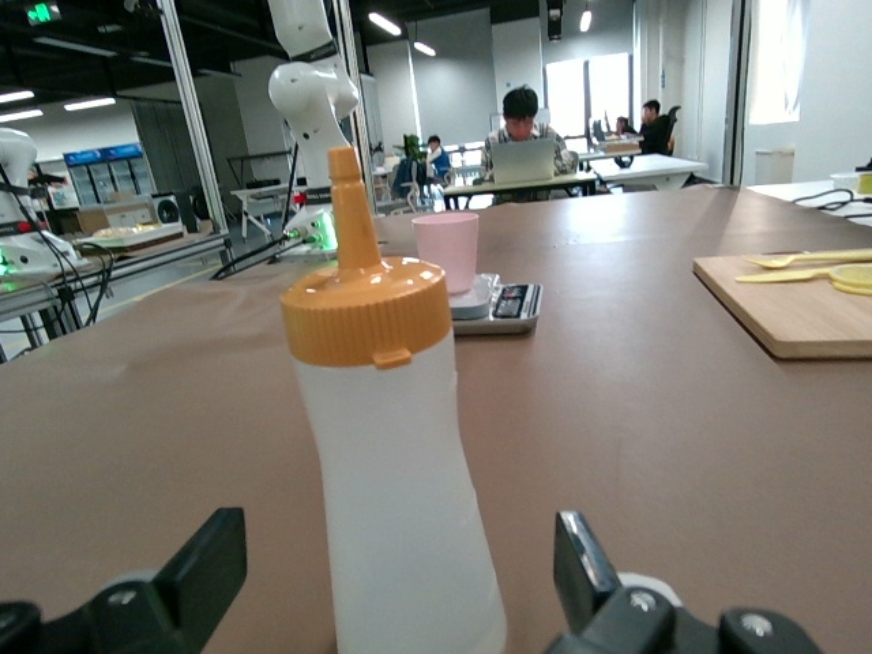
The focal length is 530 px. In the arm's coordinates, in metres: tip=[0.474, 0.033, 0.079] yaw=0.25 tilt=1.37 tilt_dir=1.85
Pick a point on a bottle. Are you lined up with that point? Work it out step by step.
Bottle: pixel (388, 462)
Going straight down, the gripper lands at: (404, 521)
Offset right in the picture ≈ 0.000 m
Offset up in the picture ≈ -0.009 m (as if seen from straight overhead; perspective puts the point's pixel above the landing spot)
Picture right, in the arm's axes = (cos(yaw), sin(yaw)) = (cos(0.25), sin(0.25)) = (0.969, 0.247)
Picture up, in the arm's axes = (-sin(yaw), cos(yaw)) = (-0.247, 0.969)
Move = offset right × picture right + offset up × picture up = 0.000 × (0.969, 0.247) + (-0.009) × (-0.247, 0.969) = (0.002, -0.009) m
Target = tip + move = (0.474, 0.033) + (0.002, -0.009) = (0.476, 0.024) m
Distance to move = √(0.002² + (-0.009)²) = 0.009 m
Lined up (within 0.02 m)? 0.009 < 0.02, so yes
